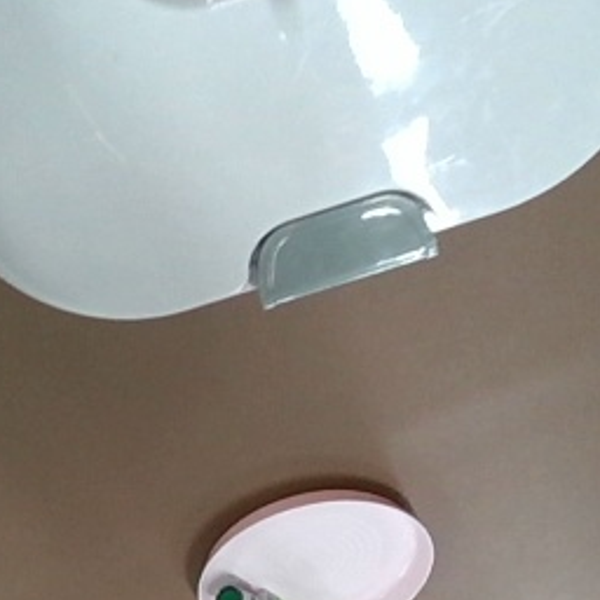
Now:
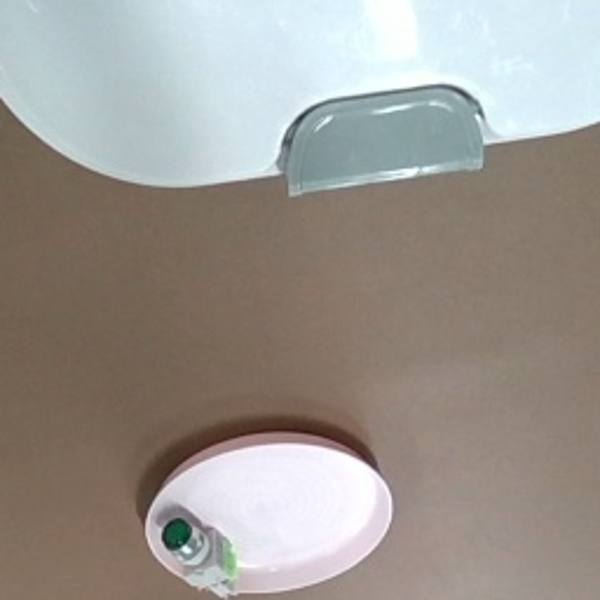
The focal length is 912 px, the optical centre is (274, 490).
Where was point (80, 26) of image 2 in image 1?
[51, 204]
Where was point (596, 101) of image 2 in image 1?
[533, 179]
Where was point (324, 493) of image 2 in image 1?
[364, 541]
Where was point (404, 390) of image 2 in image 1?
[424, 434]
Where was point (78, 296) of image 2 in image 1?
[100, 400]
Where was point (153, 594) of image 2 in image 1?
out of view
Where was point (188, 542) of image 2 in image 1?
out of view
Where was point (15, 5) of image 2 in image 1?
out of view
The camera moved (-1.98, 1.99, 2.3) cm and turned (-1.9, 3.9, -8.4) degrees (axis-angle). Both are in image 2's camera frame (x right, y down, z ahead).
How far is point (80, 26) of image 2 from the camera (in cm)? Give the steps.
Same point in image 1: (51, 204)
Lens distortion: small
With the camera's turn undone = (51, 204) rotated by (1.9, -3.9, 8.4) degrees = (29, 130)
Disparity in y = 130 − 26 = 104 px
Pixels from centre = 130 − 490 = -360 px
Depth = (focal length × move down − pixels from centre × move ahead) / disparity = (912 × 1.99 − (-360) × 2.3) / 104 = (1814.88 − (-828)) / 104 = 2642.88 / 104 = 25.4 cm
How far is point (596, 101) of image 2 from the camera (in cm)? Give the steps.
Same point in image 1: (533, 179)
Lens distortion: small
With the camera's turn undone = (533, 179) rotated by (1.9, -3.9, 8.4) degrees = (514, 188)
Disparity in y = 188 − 101 = 87 px
Pixels from centre = 188 − 490 = -302 px
Depth = (focal length × move down − pixels from centre × move ahead) / disparity = (912 × 1.99 − (-302) × 2.3) / 87 = (1814.88 − (-694.6)) / 87 = 2509.48 / 87 = 28.8 cm
